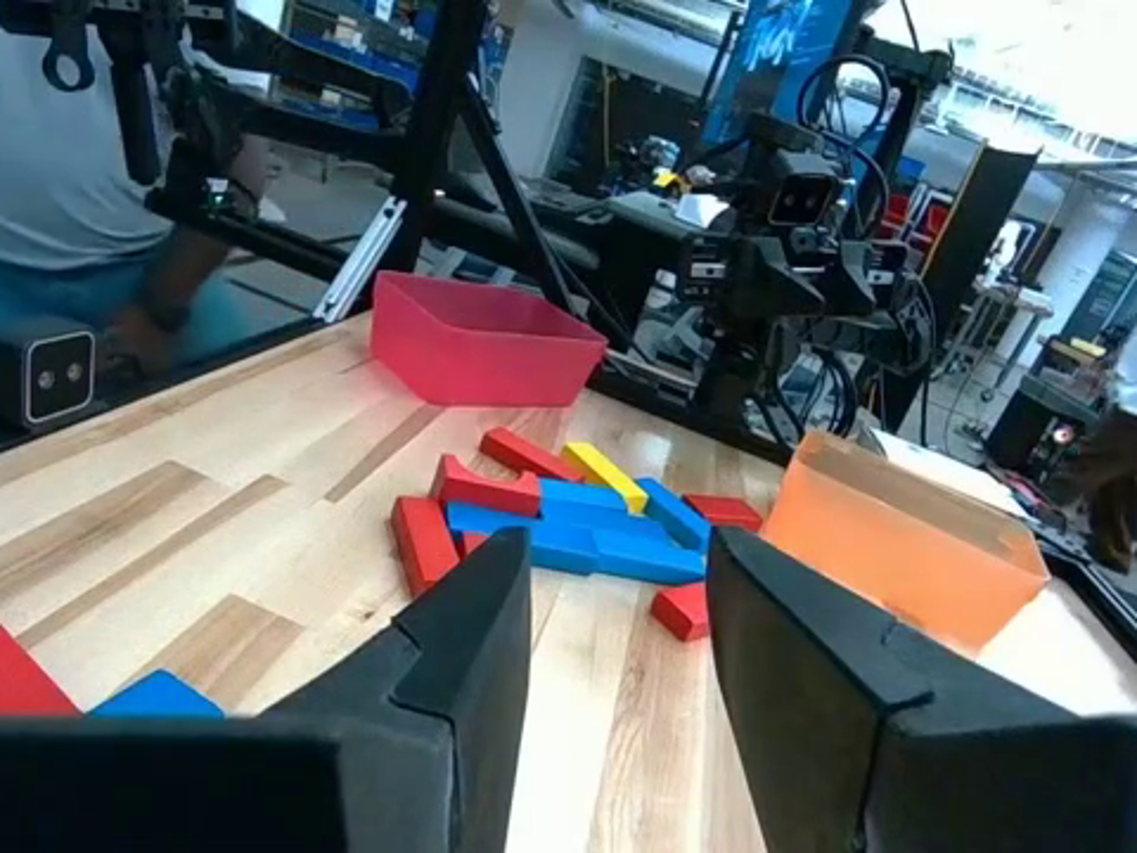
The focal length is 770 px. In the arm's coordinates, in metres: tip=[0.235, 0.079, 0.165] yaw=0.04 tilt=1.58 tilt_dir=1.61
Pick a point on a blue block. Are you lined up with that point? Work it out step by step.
Blue block: pixel (159, 697)
Going straight down, the gripper lands: below the picture
Error right in the picture: about -0.094 m
Error up in the picture: about 0.106 m
Picture right, in the arm's axes = (cos(yaw), sin(yaw)) = (cos(0.04), sin(0.04)) = (0.999, 0.040)
Picture up, in the arm's axes = (-sin(yaw), cos(yaw)) = (-0.040, 0.999)
Move = error right * picture right + error up * picture up = -0.094 * (0.999, 0.040) + 0.106 * (-0.040, 0.999) = (-0.098, 0.102) m
Target = tip + move = (0.235, 0.079) + (-0.098, 0.102) = (0.137, 0.181) m
Length of the move = sqrt((-0.098)^2 + 0.102^2) = 0.141 m
Lined up (within 0.02 m)? 0.141 >= 0.02, so no
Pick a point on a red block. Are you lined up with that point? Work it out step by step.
Red block: pixel (508, 449)
Going straight down, the gripper lands: below the picture
Error right in the picture: about 0.009 m
Error up in the picture: about 0.406 m
Picture right, in the arm's axes = (cos(yaw), sin(yaw)) = (cos(0.04), sin(0.04)) = (0.999, 0.040)
Picture up, in the arm's axes = (-sin(yaw), cos(yaw)) = (-0.040, 0.999)
Move = error right * picture right + error up * picture up = 0.009 * (0.999, 0.040) + 0.406 * (-0.040, 0.999) = (-0.007, 0.406) m
Target = tip + move = (0.235, 0.079) + (-0.007, 0.406) = (0.228, 0.485) m
Length of the move = sqrt((-0.007)^2 + 0.406^2) = 0.406 m
Lined up (within 0.02 m)? 0.406 >= 0.02, so no
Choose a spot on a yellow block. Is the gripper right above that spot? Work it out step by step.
Yellow block: pixel (602, 472)
Going straight down, the gripper lands: below the picture
Error right in the picture: about 0.081 m
Error up in the picture: about 0.415 m
Picture right, in the arm's axes = (cos(yaw), sin(yaw)) = (cos(0.04), sin(0.04)) = (0.999, 0.040)
Picture up, in the arm's axes = (-sin(yaw), cos(yaw)) = (-0.040, 0.999)
Move = error right * picture right + error up * picture up = 0.081 * (0.999, 0.040) + 0.415 * (-0.040, 0.999) = (0.064, 0.418) m
Target = tip + move = (0.235, 0.079) + (0.064, 0.418) = (0.299, 0.497) m
Length of the move = sqrt(0.064^2 + 0.418^2) = 0.423 m
Lined up (within 0.02 m)? 0.423 >= 0.02, so no
